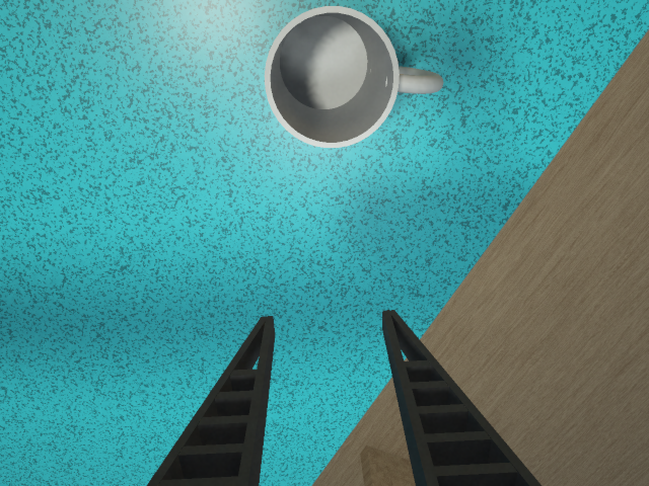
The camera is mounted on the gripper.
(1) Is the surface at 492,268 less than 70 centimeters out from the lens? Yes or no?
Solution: No.
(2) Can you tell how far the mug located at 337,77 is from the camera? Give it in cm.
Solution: 34.6 centimeters.
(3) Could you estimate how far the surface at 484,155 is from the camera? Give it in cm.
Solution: 38.0 centimeters.
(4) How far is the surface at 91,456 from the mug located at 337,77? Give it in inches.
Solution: 18.6 inches.
